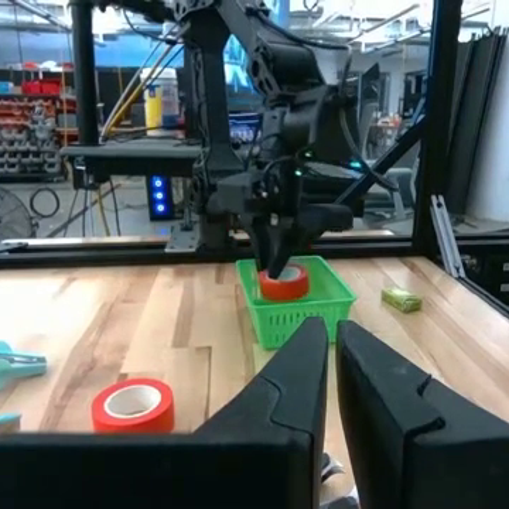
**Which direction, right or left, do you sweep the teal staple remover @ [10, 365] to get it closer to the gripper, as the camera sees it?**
Right.

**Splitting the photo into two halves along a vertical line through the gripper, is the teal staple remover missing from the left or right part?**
Right.

